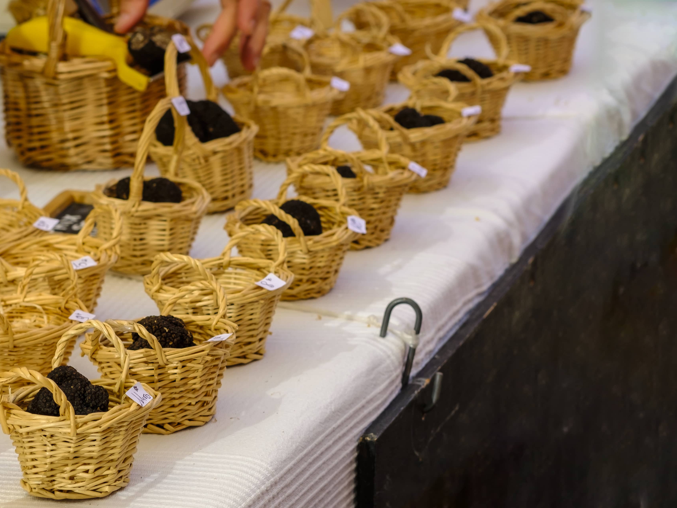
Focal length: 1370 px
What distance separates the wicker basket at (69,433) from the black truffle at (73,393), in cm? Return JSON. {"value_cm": 4.3}
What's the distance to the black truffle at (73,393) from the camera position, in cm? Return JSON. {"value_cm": 105.1}
